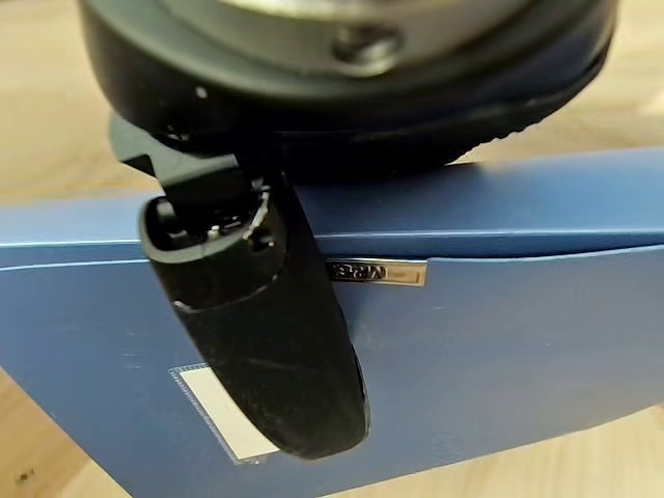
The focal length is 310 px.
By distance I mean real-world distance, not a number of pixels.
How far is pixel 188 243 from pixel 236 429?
10.5 centimetres

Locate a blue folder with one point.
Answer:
(519, 342)

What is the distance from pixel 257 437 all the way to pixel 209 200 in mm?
119

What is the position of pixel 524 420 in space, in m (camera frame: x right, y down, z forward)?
(0.092, 0.077, 0.151)

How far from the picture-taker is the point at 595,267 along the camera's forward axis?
9.3 cm

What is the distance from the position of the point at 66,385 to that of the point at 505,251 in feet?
0.506

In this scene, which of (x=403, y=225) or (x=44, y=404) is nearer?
(x=403, y=225)

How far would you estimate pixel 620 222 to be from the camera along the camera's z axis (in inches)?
3.41

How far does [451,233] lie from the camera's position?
3.29 inches

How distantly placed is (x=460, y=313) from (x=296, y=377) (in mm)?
59

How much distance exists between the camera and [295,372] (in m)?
0.073

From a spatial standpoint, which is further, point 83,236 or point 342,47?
point 83,236

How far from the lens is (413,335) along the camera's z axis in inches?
4.26

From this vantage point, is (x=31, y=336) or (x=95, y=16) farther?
(x=31, y=336)

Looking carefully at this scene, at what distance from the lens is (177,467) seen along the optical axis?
152mm

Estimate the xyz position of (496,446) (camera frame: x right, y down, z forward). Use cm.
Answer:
(8.7, 9.8, 16.6)

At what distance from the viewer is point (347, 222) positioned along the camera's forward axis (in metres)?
0.084

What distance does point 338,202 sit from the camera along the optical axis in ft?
0.293
